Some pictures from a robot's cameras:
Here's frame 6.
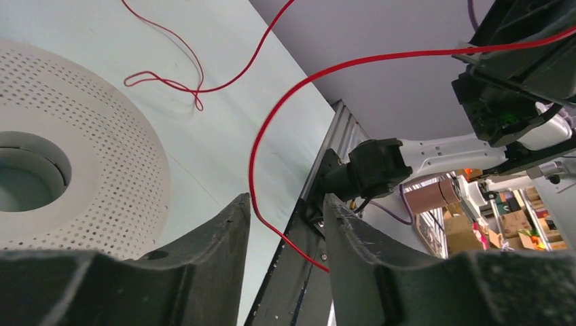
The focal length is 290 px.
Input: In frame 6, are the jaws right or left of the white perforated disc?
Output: right
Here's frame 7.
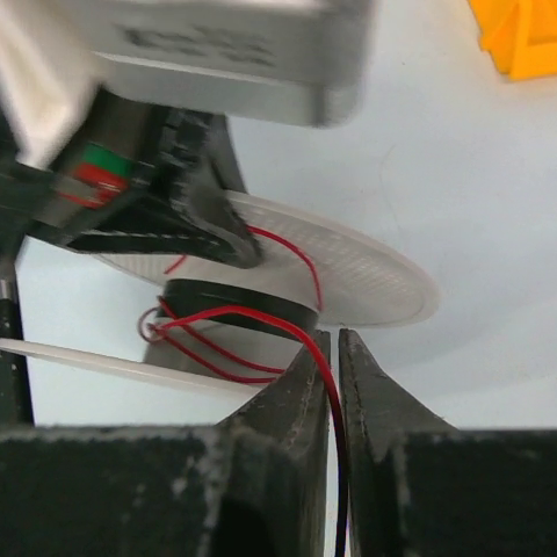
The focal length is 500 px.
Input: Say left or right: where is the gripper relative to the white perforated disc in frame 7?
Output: left
